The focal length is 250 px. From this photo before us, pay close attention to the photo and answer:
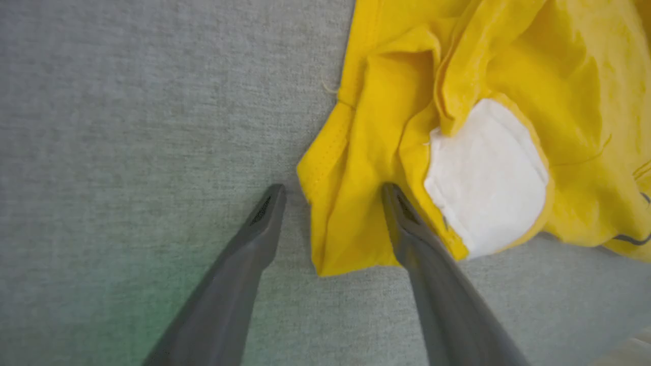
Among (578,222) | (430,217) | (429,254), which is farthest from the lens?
(578,222)

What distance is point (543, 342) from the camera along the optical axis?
5.68 inches

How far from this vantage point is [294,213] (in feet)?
0.302

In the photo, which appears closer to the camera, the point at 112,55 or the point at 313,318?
the point at 112,55

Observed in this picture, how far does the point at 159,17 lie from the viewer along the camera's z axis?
0.257 ft

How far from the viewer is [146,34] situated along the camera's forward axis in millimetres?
77

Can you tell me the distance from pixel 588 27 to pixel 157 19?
0.565ft

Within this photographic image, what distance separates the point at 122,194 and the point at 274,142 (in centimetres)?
5.0

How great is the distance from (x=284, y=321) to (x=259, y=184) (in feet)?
0.173

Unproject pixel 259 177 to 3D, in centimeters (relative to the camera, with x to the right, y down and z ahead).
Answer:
(-2.3, 0.1, 8.8)

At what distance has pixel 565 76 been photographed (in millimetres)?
107

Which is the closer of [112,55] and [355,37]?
[112,55]

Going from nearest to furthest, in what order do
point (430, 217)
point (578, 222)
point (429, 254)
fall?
point (429, 254)
point (430, 217)
point (578, 222)

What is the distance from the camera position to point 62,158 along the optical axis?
0.233 feet

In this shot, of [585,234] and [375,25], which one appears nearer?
[375,25]

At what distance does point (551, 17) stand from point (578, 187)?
8.3 centimetres

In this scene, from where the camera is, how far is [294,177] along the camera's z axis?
9.1 cm

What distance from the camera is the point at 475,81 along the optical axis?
0.095 m

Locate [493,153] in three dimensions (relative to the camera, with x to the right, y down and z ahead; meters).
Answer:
(0.070, -0.008, 0.102)

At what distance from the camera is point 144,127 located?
77 millimetres

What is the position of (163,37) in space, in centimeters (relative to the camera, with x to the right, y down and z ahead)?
(-5.3, -4.4, 7.9)

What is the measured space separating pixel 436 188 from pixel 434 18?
7.0 cm

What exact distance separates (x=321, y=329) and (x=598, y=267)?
202 mm
